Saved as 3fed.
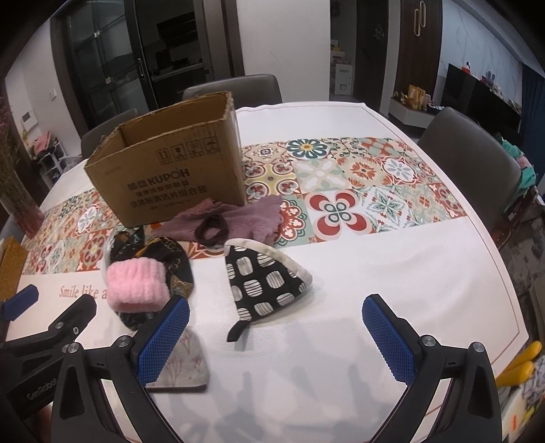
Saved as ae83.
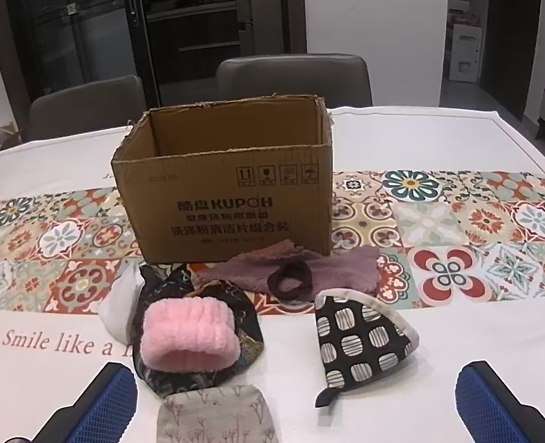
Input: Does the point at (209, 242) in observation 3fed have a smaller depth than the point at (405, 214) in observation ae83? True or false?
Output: True
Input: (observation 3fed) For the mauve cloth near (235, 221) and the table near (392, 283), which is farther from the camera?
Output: The mauve cloth
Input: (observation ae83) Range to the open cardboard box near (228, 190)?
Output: 40.3 cm
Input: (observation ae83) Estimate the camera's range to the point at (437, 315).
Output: 37.8 cm
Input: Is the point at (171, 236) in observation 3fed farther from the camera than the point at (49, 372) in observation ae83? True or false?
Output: False
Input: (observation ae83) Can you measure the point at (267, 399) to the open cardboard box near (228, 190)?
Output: 21.2 cm
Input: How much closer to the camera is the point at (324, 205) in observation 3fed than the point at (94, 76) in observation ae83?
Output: 145.2 cm
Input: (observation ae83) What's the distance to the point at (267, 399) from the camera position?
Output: 32.3 cm
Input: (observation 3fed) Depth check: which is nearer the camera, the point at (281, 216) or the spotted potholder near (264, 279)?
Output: The spotted potholder near (264, 279)
